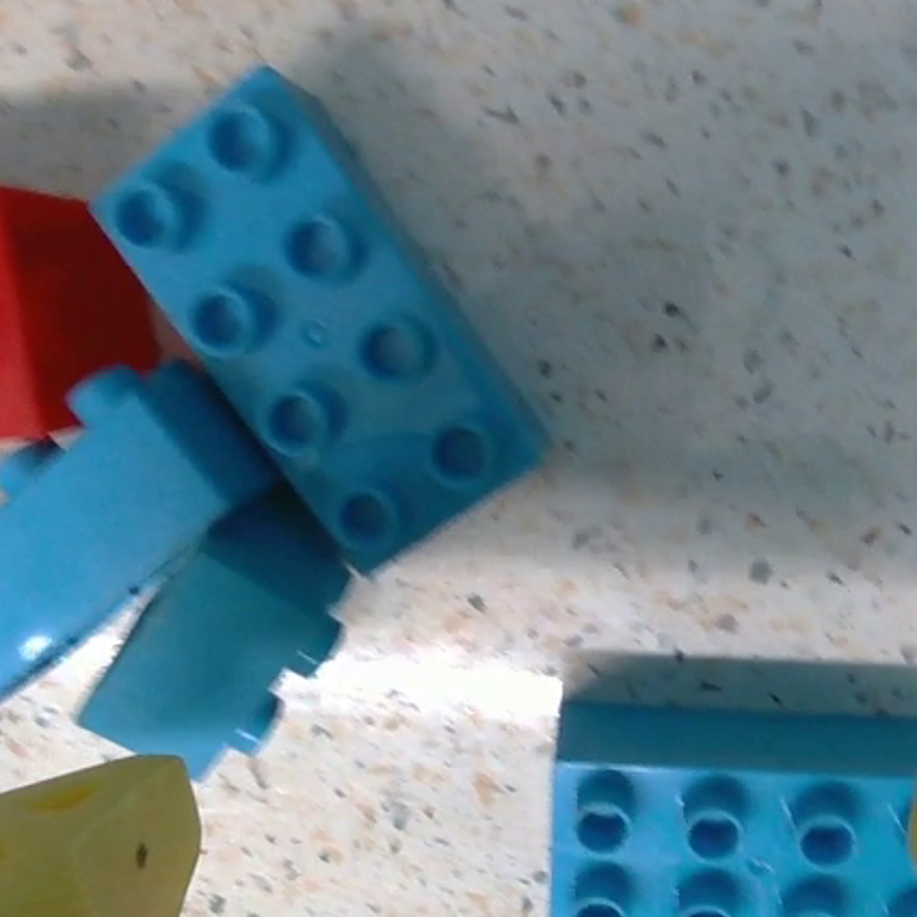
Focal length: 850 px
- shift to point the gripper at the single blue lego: right: 2.8 cm / down: 2.9 cm
